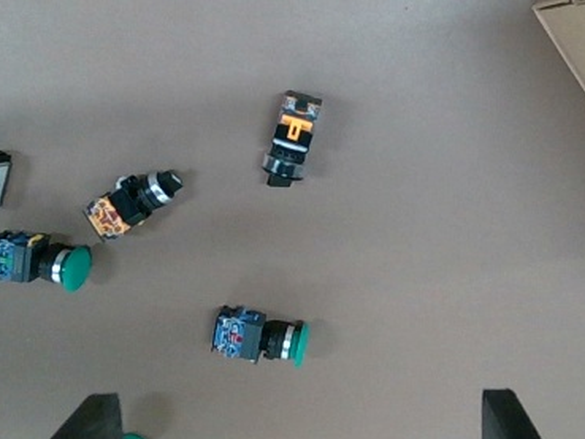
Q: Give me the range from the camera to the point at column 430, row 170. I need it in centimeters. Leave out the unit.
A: 50.6
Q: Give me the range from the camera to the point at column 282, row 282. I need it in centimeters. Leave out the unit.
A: 54.3
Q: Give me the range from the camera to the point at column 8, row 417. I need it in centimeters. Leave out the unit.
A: 60.1
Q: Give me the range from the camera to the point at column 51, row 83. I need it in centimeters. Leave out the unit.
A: 51.2
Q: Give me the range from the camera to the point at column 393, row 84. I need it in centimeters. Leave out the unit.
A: 48.9
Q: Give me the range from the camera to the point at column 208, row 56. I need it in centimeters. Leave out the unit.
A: 49.5
